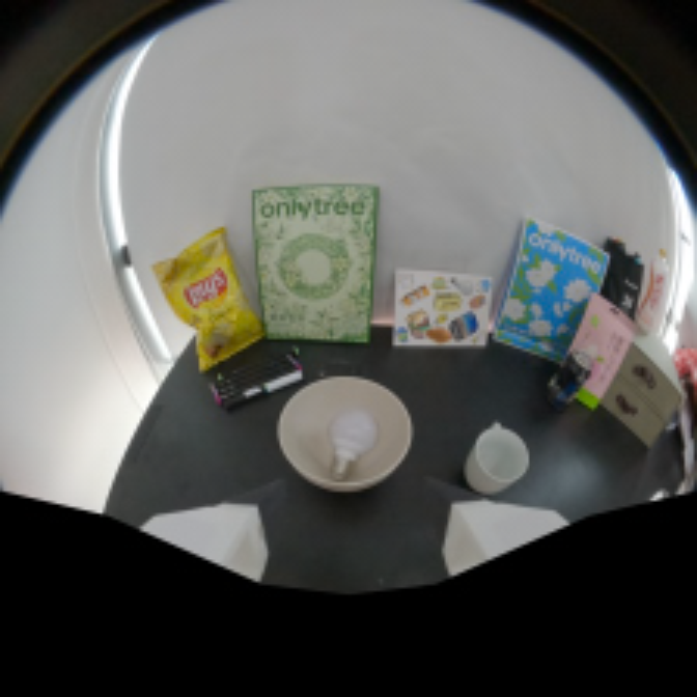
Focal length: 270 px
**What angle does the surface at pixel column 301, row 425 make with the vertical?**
28°.

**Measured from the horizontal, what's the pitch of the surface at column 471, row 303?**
69°.

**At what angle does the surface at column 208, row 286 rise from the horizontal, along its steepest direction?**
60°.

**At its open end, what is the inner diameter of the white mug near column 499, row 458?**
7.0 cm.

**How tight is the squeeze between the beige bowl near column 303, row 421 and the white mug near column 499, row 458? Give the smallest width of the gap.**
7.0 cm.

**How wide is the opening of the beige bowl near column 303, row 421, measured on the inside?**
14.0 cm.

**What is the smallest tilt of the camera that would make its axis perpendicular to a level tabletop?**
51°.

